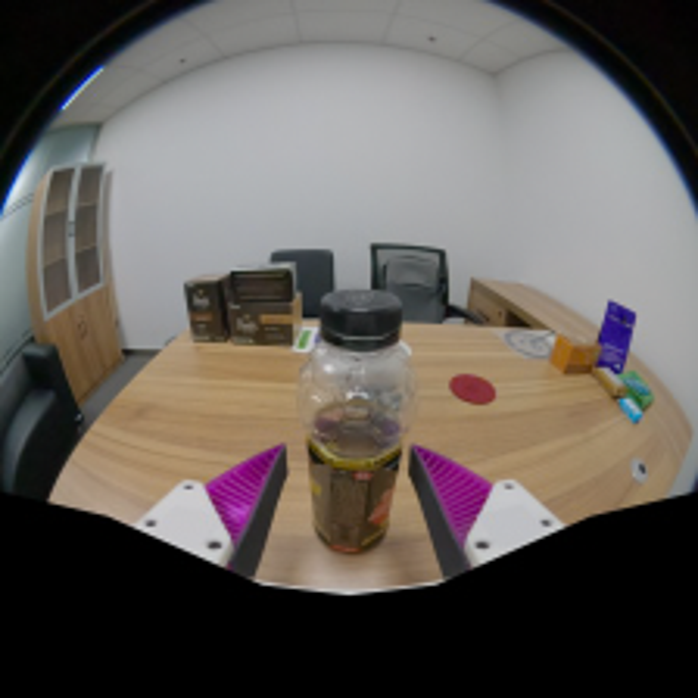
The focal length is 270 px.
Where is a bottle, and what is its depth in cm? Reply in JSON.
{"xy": [356, 391], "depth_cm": 12.7}
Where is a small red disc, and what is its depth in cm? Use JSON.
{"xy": [472, 387], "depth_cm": 45.7}
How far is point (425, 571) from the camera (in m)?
0.18
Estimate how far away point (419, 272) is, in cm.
126.6
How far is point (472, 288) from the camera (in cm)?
142.4
